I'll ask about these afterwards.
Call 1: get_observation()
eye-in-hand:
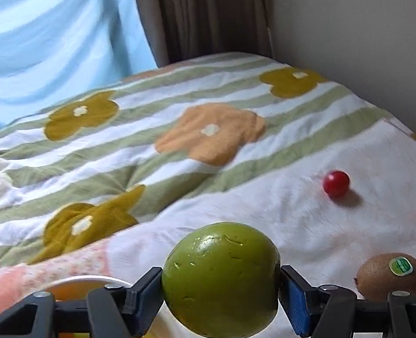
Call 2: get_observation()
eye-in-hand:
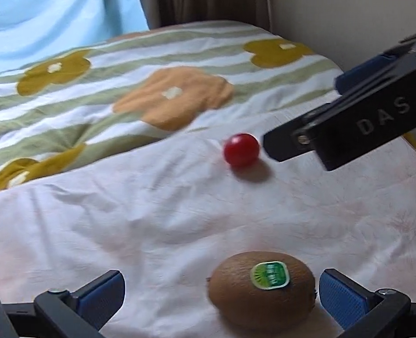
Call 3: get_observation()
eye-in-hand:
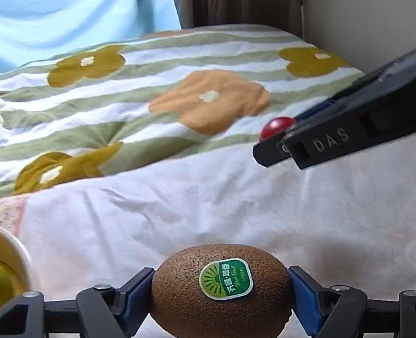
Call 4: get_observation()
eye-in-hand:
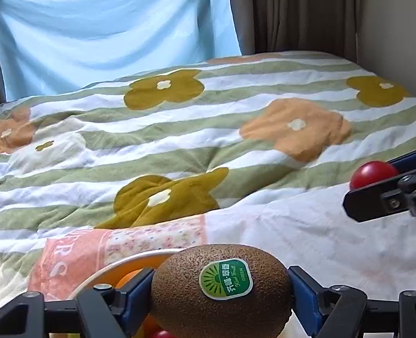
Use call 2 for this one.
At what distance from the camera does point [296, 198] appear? 26.2 centimeters
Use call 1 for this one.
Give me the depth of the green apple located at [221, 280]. 12.0 centimeters
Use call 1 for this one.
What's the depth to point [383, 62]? 91.8 centimeters
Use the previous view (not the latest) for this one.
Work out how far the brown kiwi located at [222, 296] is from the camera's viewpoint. 11.6 centimeters
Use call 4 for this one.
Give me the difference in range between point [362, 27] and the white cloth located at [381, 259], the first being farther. 97.8 centimeters
